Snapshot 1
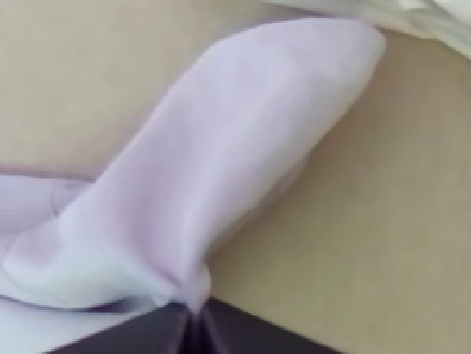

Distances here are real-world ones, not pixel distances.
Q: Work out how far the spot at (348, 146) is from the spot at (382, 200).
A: 3.0 cm.
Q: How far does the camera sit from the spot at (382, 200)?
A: 25.7 cm.
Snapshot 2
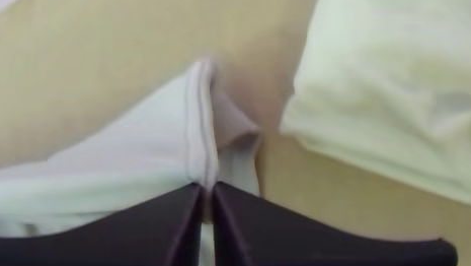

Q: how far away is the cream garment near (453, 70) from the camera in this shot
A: 13.5 cm.
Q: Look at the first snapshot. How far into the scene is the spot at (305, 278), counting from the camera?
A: 26.1 cm.
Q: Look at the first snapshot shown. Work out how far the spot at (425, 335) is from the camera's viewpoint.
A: 25.5 cm.
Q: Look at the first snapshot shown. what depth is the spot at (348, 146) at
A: 25.8 cm.
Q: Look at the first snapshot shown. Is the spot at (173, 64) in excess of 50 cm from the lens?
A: No.
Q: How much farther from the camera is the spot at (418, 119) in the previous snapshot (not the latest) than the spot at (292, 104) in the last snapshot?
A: 9.0 cm.
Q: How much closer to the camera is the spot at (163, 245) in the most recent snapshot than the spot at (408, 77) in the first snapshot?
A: 20.1 cm.
